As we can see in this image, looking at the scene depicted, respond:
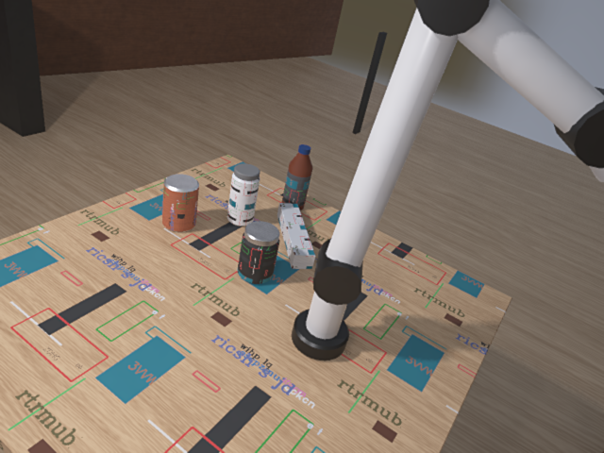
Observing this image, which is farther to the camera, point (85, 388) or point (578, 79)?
point (85, 388)

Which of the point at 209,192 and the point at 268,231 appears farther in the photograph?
the point at 209,192

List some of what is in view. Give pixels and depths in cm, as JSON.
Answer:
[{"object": "can", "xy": [180, 203], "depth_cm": 101.3}, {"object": "bottle", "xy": [298, 177], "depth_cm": 117.4}, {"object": "jar", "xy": [243, 194], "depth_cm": 107.1}, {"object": "box", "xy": [295, 237], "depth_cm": 106.2}]

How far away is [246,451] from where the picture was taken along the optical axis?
0.667 m

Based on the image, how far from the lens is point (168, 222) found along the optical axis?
1.043m

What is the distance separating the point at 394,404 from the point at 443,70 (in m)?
0.521

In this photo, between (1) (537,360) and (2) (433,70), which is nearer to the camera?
(2) (433,70)

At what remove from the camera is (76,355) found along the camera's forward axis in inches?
29.28

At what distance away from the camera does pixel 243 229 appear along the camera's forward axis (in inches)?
43.84

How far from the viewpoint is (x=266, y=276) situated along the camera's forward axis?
95.6cm

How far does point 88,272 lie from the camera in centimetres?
90.0

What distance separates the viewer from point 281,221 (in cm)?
114.1

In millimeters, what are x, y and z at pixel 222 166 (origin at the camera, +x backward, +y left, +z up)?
(-1354, 226, 170)

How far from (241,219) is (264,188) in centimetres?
21.3

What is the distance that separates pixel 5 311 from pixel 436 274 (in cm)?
86.6

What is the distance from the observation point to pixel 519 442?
5.796 feet

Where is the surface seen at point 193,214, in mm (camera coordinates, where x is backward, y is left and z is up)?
(-1053, 238, 26)

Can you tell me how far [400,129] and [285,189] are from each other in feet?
2.039
